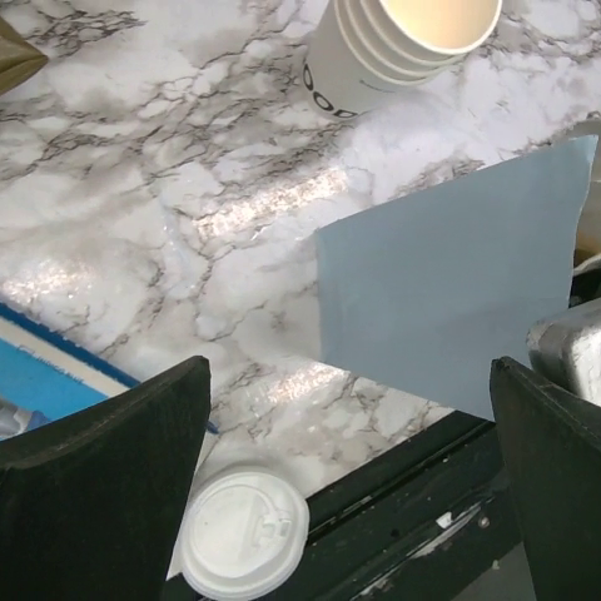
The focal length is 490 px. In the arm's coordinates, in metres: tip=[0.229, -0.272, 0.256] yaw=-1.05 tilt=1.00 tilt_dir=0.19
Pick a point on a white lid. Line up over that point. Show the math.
White lid: at (241, 541)
Where the gripper would land: (215, 345)
Gap right in the image ≈ 0.018 m
Gap up in the image ≈ -0.144 m
Image right, in the arm's axes = (cos(yaw), sin(yaw)) = (cos(-1.05), sin(-1.05)) = (0.498, -0.867)
Image up, in the arm's axes = (-sin(yaw), cos(yaw)) = (0.867, 0.498)
Move = gap right · image right + gap up · image up = 0.018 · (0.498, -0.867) + (-0.144) · (0.867, 0.498) = (-0.116, -0.087) m
New position = tip + move = (0.229, -0.272) + (-0.116, -0.087) = (0.113, -0.359) m
Length of the move = √((-0.116)² + (-0.087)²) = 0.145 m
Lined up already (within 0.02 m)? 0.145 ≥ 0.02, so no
